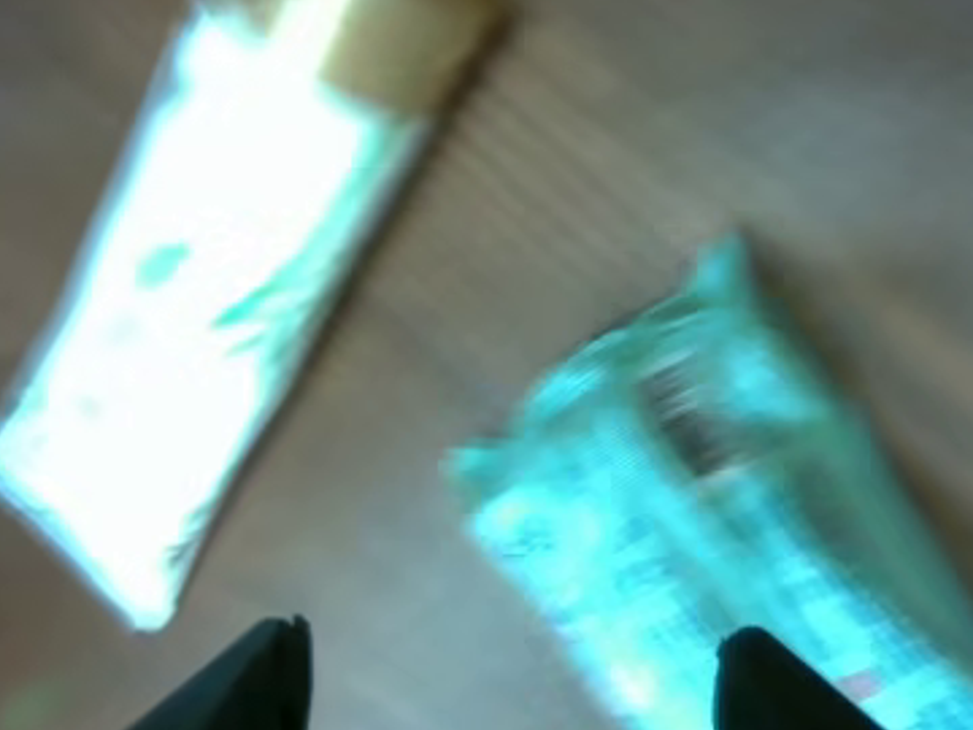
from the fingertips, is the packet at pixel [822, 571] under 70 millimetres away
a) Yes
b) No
b) No
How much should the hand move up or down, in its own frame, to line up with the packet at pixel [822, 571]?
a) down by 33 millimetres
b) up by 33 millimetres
a) down by 33 millimetres
